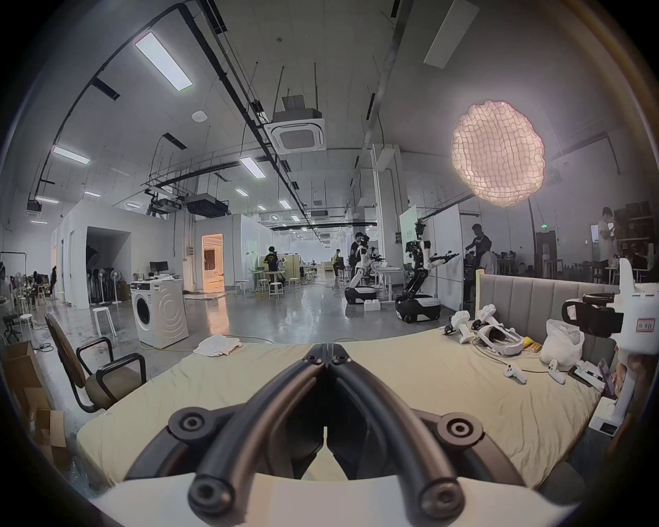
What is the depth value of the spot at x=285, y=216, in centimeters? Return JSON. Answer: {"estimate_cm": 751.9}
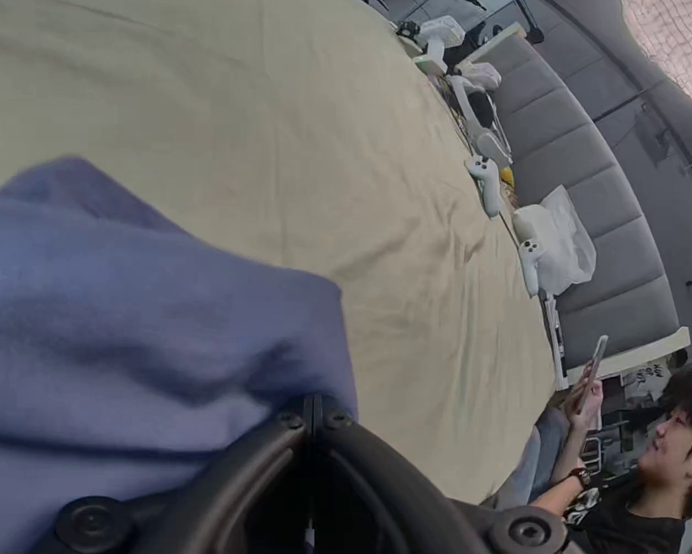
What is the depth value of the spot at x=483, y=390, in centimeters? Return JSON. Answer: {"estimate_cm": 28.6}
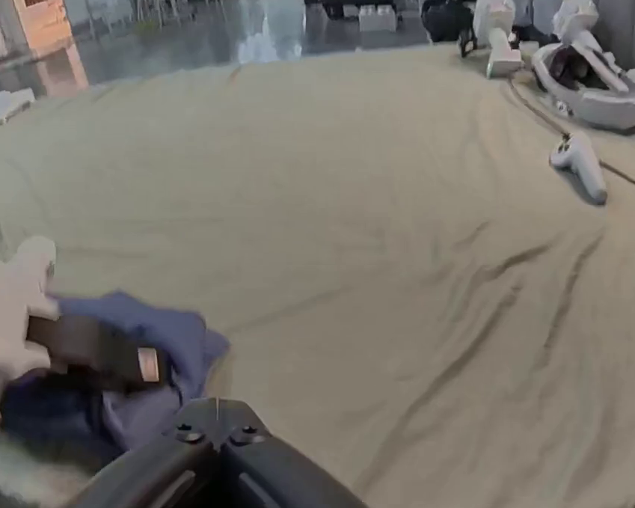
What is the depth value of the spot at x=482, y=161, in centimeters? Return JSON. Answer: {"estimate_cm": 58.4}
